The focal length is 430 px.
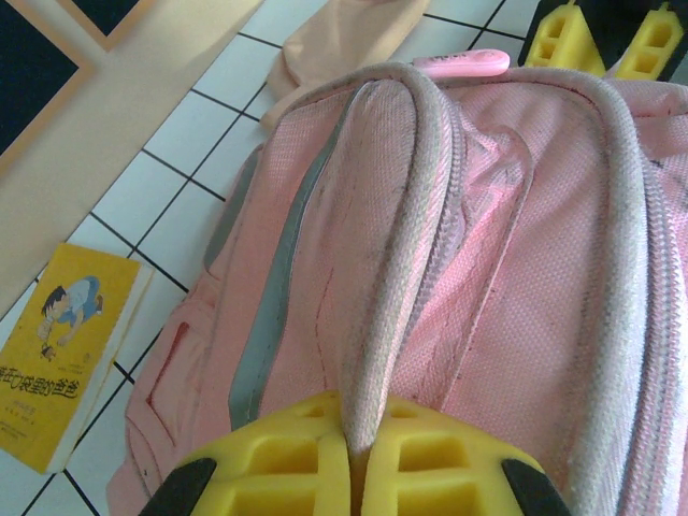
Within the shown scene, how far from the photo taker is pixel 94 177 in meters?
0.498

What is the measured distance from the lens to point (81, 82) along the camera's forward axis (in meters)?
0.441

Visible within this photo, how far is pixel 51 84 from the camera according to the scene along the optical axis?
0.422 m

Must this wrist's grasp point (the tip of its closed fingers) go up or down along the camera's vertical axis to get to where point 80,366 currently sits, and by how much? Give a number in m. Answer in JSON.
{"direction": "down", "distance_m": 0.070}

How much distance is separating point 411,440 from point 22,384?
0.503 m

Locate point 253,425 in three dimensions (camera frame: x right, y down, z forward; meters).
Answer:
(-0.016, 0.029, 0.076)

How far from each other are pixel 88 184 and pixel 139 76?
0.454 feet

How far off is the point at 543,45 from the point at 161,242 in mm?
397

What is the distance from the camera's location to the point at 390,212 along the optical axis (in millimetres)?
83

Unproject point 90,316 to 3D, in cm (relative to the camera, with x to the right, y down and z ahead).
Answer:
(-25.9, 5.8, 43.5)

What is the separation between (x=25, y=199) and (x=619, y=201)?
1.771ft

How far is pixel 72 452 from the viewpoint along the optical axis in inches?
15.80

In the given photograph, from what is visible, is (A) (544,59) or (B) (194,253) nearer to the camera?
(A) (544,59)

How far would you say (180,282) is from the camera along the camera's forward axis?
1.434 feet

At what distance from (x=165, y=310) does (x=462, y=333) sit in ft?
1.271

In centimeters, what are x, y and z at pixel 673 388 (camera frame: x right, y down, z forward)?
(7.0, 2.7, 8.8)

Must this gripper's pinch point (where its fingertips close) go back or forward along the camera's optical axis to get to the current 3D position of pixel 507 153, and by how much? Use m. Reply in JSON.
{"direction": "forward", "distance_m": 0.027}

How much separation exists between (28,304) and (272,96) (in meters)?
0.365

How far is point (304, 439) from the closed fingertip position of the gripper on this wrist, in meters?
0.024

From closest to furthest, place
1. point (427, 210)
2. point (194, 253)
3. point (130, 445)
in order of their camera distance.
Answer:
point (427, 210) < point (130, 445) < point (194, 253)

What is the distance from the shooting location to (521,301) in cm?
10.2

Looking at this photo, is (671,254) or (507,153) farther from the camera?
(507,153)

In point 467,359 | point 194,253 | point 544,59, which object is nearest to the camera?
point 467,359

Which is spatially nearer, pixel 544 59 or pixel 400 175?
pixel 400 175

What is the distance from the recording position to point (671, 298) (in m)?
0.094

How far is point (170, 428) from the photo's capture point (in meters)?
0.352

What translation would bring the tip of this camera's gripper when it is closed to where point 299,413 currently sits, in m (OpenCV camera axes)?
(-0.010, -0.005, -0.013)
